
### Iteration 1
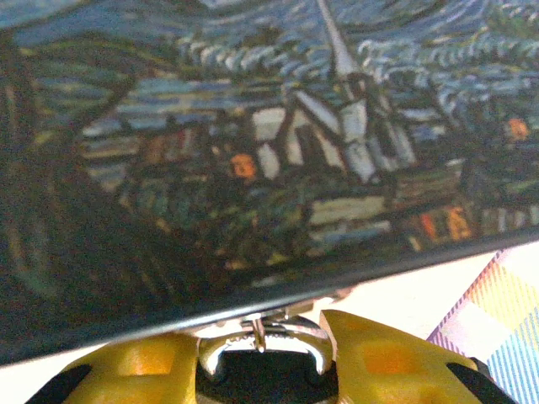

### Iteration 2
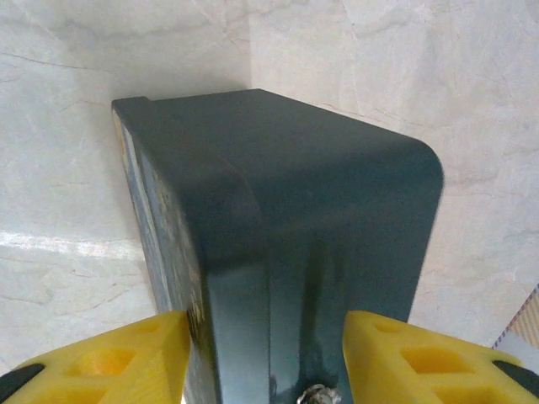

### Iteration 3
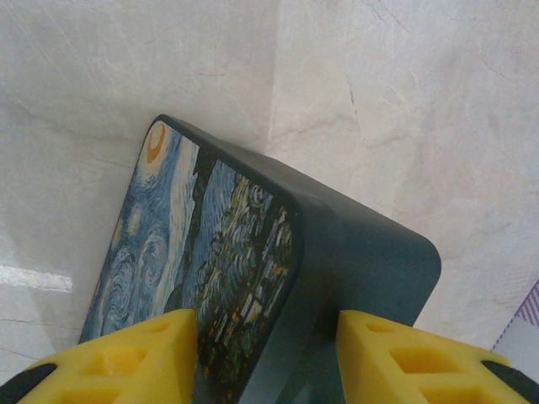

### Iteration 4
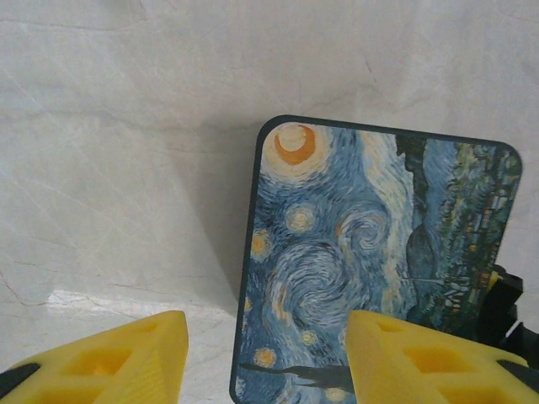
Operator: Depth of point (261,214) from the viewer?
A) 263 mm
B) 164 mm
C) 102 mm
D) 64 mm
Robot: B) 164 mm
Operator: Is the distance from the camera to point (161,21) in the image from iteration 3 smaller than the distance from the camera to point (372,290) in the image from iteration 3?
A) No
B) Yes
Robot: A) No
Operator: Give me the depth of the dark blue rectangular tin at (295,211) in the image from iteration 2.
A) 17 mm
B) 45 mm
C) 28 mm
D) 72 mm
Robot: D) 72 mm
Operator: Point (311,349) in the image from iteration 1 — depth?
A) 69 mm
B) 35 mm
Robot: A) 69 mm
